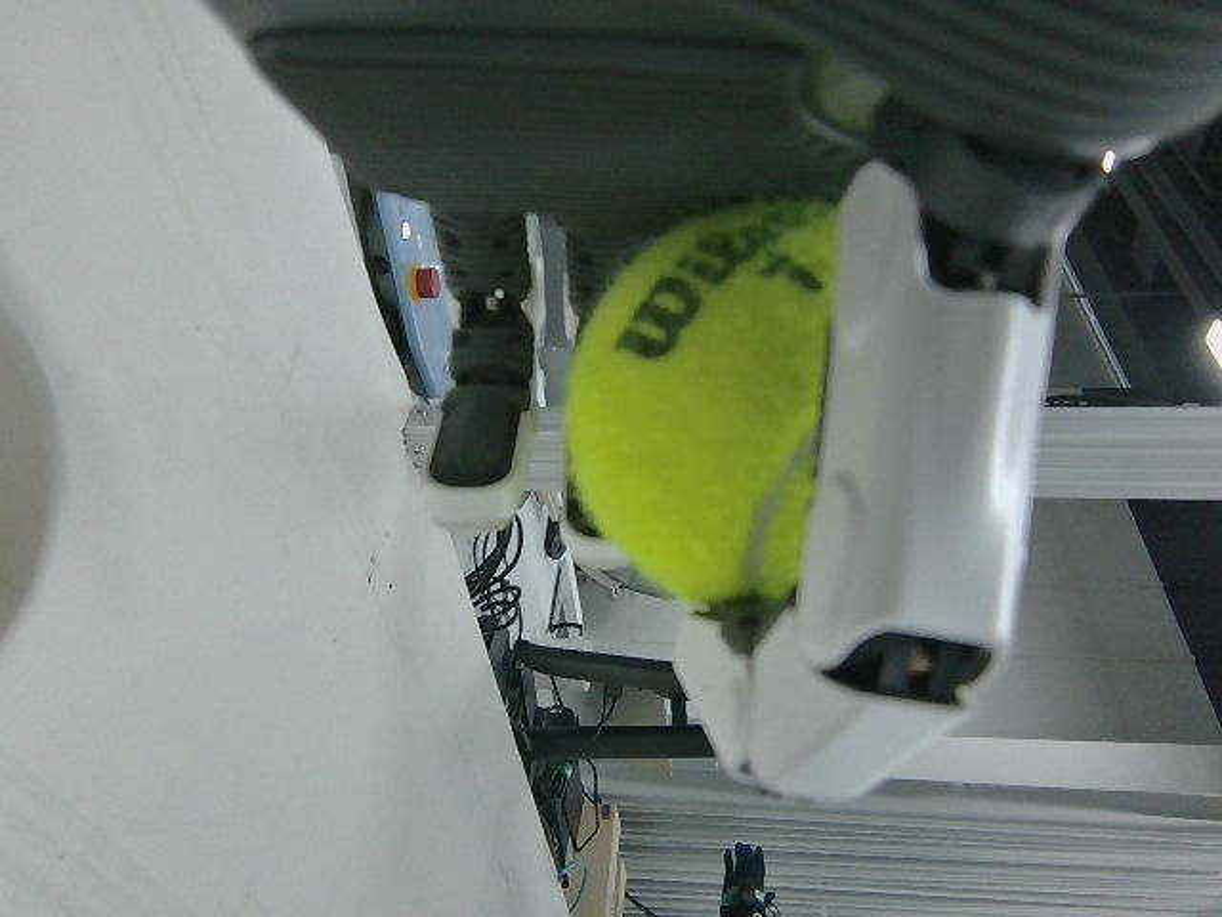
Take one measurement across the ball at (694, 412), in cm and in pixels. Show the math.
Actual size ≈ 4.9 cm
Opposite edges: (676, 595), (714, 213)
Size in pixels = √((714 − 676)² + (595 − 213)²) = 384 px
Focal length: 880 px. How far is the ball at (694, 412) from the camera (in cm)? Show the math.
Distance = focal length × actual size ÷ size in pixels = 880 × 4.9 ÷ 384 = 11.2 cm
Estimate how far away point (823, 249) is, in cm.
10.5
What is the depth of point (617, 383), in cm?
11.1
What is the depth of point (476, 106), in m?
0.090
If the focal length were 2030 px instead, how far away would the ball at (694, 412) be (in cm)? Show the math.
Distance = focal length × actual size ÷ size in pixels = 2030 × 4.9 ÷ 384 = 25.9 cm
